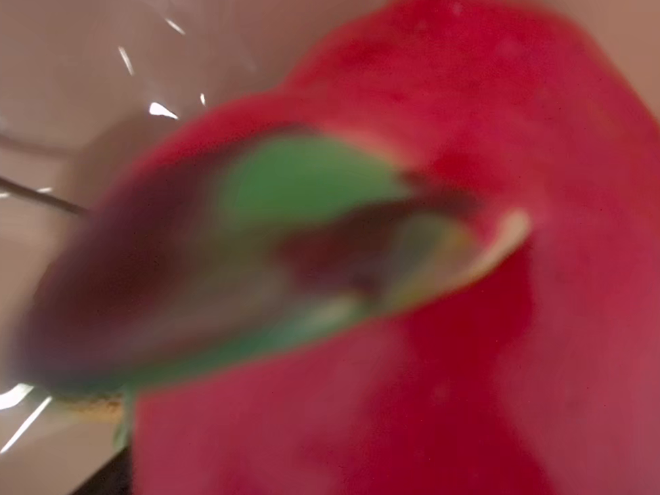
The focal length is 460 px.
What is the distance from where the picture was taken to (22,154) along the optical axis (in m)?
0.105

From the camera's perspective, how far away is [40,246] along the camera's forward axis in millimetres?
118

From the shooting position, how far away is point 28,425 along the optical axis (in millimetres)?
137

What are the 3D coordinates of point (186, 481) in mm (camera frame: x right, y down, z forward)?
(-16, 25, 60)

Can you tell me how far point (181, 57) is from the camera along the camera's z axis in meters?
0.099

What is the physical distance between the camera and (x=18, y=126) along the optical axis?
102 millimetres

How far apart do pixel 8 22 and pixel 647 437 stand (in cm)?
12.3

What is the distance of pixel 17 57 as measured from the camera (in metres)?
0.094

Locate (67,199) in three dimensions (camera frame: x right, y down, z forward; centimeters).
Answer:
(-5.8, -1.1, 11.3)

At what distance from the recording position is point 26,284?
4.78 inches

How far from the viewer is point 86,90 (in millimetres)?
101

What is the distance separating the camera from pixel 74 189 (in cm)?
11.2

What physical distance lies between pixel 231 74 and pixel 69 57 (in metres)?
0.030

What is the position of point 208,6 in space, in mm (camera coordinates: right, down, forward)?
(-24, -46, 92)
